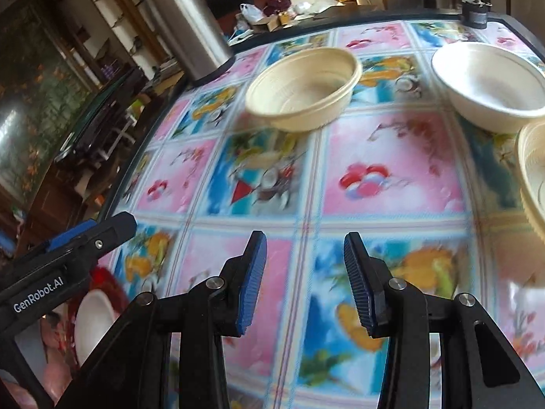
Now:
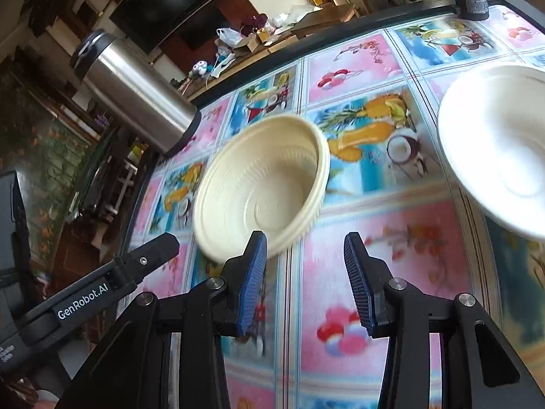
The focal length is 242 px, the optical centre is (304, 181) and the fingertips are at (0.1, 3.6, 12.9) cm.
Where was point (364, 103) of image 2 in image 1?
[381, 59]
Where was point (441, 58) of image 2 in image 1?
[442, 44]
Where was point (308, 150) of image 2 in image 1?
[342, 74]
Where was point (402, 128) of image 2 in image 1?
[407, 74]
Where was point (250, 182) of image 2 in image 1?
[291, 89]
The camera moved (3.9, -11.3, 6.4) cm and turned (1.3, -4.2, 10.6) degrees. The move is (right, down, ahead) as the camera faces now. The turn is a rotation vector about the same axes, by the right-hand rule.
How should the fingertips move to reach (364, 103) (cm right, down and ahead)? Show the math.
Same point in image 1: (381, 59)
Lens distortion: too large to triangulate
Estimated depth ≈ 25.0 cm
Right of the camera ≈ 6.6 cm
Down from the camera ≈ -8.6 cm
From the fingertips = (right, down, depth) - fingertips = (6.6, -8.6, 25.0) - (0.1, 3.6, 12.9) = (6.5, -12.2, 12.1) cm
Between the fingers? no
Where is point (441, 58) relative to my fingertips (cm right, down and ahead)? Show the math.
Same point in image 1: (442, 44)
Lens distortion: too large to triangulate
Estimated depth ≈ 23.0 cm
Right of the camera ≈ 16.7 cm
Down from the camera ≈ -15.0 cm
From the fingertips = (right, down, depth) - fingertips = (16.7, -15.0, 23.0) - (0.1, 3.6, 12.9) = (16.6, -18.6, 10.1) cm
Between the fingers? no
